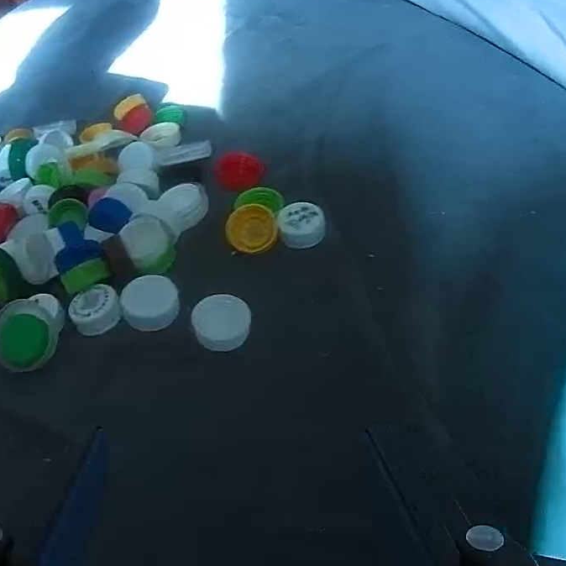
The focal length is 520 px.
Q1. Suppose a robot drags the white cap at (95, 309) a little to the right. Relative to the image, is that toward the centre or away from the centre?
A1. Toward the centre

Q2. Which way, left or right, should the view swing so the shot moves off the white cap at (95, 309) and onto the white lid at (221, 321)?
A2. Right

